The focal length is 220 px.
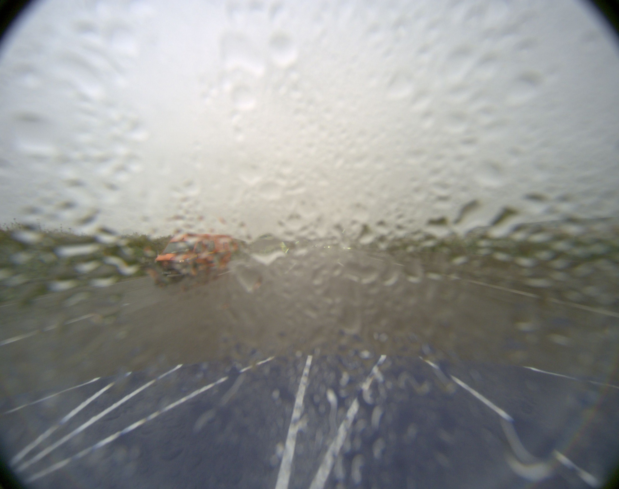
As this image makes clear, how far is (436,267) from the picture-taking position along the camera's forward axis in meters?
11.9

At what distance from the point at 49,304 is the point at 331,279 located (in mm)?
10226

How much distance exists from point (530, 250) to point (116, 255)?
82.9 ft

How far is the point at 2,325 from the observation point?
5.30m

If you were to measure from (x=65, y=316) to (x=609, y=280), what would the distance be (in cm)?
1367

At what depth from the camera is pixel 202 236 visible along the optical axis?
45.6 feet

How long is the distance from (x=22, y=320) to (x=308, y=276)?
9245mm

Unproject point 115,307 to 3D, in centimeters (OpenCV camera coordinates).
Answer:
(-587, 183, 653)

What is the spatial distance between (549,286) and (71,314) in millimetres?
13534

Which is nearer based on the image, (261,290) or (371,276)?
(261,290)

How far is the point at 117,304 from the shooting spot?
699 cm

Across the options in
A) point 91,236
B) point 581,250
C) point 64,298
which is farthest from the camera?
point 91,236

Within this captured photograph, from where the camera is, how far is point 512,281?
7.40m

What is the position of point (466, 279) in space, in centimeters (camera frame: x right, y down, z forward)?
(682, 142, 952)

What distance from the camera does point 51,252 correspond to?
539 inches

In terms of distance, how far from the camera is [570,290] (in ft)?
18.8

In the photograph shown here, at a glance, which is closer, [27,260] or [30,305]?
[30,305]

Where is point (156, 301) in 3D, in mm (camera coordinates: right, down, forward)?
(-5083, 1800, 7179)

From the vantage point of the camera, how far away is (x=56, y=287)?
11420mm

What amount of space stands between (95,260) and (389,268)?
20.4 m

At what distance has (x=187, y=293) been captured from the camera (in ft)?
27.2

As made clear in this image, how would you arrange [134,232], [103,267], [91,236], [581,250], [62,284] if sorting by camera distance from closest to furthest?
[581,250] → [62,284] → [103,267] → [91,236] → [134,232]
